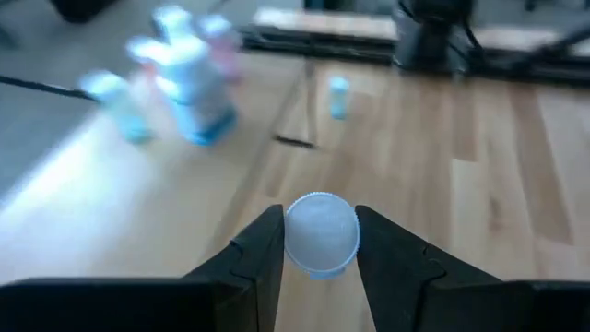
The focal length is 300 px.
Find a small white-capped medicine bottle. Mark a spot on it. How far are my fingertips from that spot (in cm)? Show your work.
Where the fingertips would meet: at (324, 220), depth ≈ 11.0 cm
Small white-capped medicine bottle: at (321, 233), depth ≈ 9.7 cm
Forward = object depth − fingertip depth = 9.7 − 11.0 = -1.3 cm
Right of the fingertips ≈ -0.2 cm
Down from the fingertips ≈ 0.2 cm
Straight-line distance = √(forward² + right² + down²) = √((-1.3)² + (-0.2)² + 0.2²) = 1.3 cm
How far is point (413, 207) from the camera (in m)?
0.39
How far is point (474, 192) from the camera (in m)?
0.39
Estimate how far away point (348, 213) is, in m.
0.10
